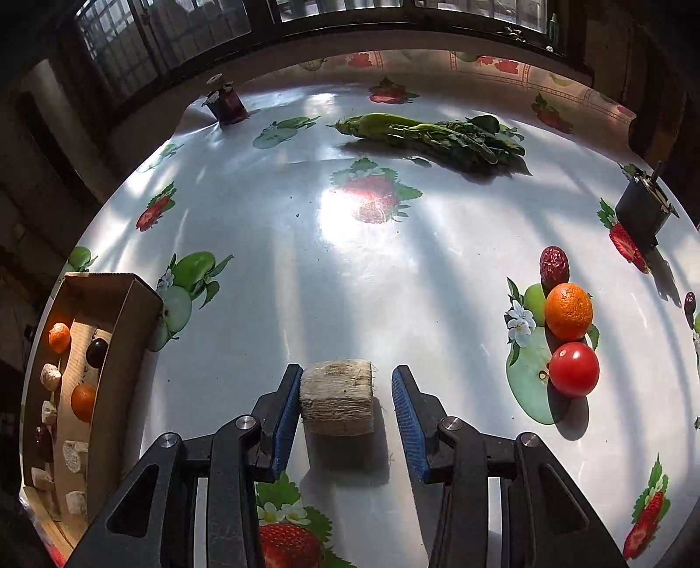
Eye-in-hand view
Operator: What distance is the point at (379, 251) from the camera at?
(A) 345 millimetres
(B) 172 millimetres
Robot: (B) 172 millimetres
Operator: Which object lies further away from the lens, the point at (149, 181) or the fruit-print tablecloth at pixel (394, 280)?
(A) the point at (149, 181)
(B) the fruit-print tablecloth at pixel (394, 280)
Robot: (A) the point at (149, 181)
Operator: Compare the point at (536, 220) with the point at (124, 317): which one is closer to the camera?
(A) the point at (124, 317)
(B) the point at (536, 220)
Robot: (A) the point at (124, 317)
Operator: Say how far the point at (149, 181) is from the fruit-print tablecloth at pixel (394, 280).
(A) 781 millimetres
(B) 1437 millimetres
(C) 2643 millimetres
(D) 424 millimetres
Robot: (D) 424 millimetres
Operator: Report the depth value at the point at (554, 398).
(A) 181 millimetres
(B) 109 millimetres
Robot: (B) 109 millimetres
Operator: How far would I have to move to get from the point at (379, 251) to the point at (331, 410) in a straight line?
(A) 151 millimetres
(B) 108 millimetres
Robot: (B) 108 millimetres
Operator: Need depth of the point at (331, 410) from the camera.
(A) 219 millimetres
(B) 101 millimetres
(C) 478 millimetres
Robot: (B) 101 millimetres
